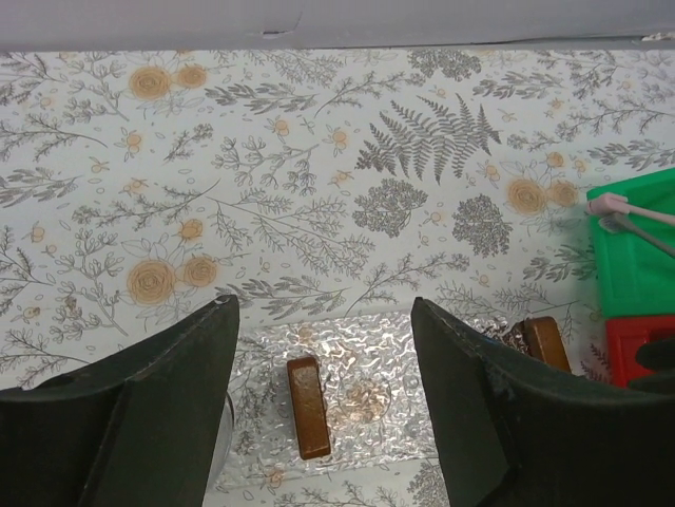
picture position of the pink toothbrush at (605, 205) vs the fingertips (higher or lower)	Higher.
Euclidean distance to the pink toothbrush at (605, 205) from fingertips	31.2 centimetres.
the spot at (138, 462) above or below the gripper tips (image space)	Below.
